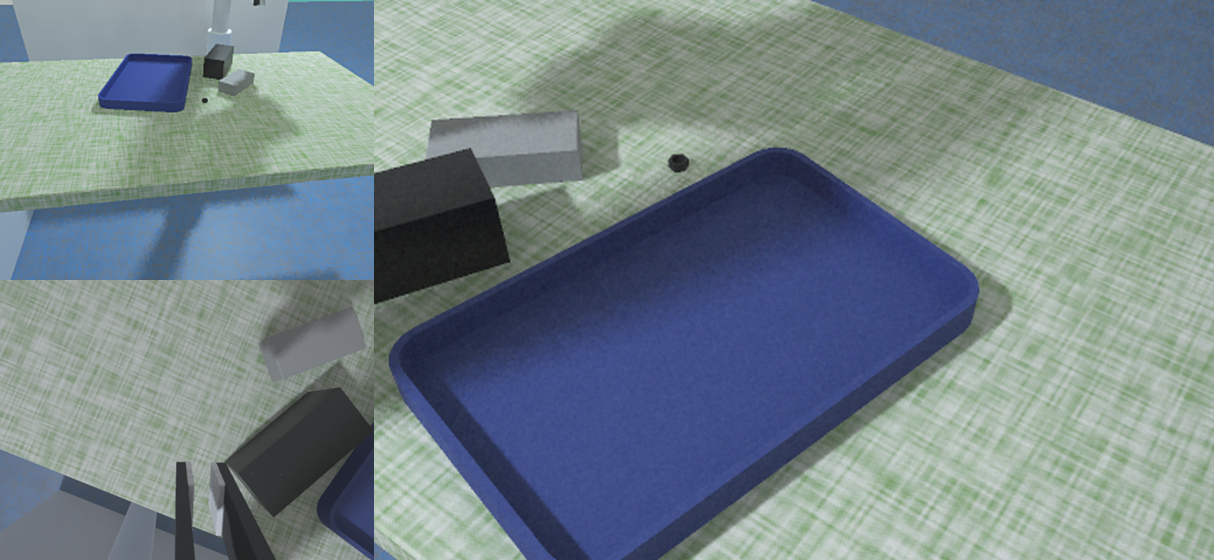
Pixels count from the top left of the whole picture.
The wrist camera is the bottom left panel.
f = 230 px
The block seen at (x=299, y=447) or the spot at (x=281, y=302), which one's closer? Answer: The block seen at (x=299, y=447)
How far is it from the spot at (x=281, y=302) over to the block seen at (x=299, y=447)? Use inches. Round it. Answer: 7 in
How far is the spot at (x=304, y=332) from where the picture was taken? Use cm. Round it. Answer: 25 cm
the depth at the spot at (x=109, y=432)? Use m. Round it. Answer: 0.27 m
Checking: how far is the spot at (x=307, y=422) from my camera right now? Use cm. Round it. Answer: 23 cm
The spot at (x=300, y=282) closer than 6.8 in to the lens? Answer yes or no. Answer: No
